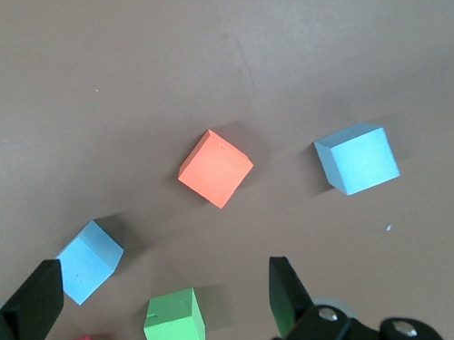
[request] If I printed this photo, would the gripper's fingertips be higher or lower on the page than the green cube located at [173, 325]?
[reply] Higher.
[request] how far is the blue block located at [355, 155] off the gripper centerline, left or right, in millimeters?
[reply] 195 mm to the right.
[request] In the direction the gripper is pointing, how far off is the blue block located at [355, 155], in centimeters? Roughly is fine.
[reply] Approx. 22 cm.
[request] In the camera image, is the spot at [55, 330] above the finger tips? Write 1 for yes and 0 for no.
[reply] 0.
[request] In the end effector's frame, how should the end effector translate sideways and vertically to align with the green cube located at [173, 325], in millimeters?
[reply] 5 mm to the left and 187 mm down.
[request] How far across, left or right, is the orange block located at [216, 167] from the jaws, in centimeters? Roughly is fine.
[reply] 4 cm to the right.
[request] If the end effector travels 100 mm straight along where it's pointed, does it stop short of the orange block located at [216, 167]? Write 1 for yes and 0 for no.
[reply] 1
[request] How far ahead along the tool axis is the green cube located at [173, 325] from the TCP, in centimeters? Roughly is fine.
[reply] Approx. 22 cm.
